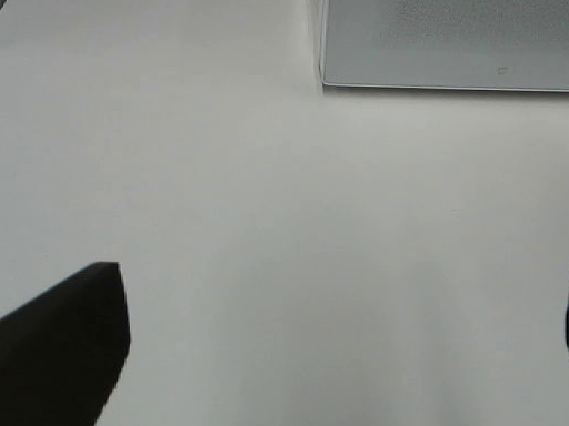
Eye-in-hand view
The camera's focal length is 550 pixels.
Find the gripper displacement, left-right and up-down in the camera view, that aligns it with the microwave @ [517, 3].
143 millimeters right, 30 millimeters up.
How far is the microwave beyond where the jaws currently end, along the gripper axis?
370 millimeters.
